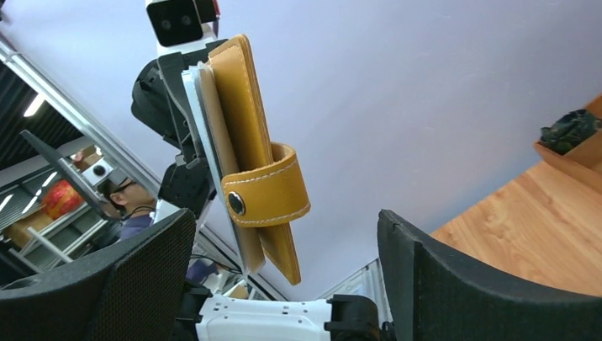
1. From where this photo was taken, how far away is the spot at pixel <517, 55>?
640mm
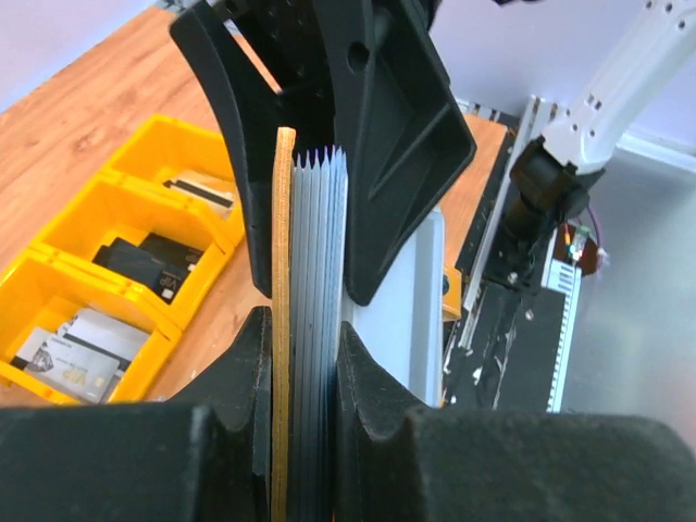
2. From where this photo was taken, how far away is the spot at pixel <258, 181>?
189mm
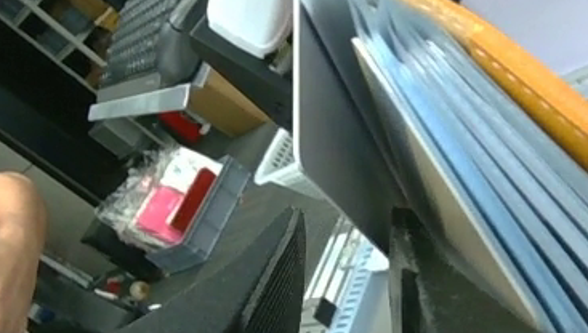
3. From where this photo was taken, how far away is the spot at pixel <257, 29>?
468mm
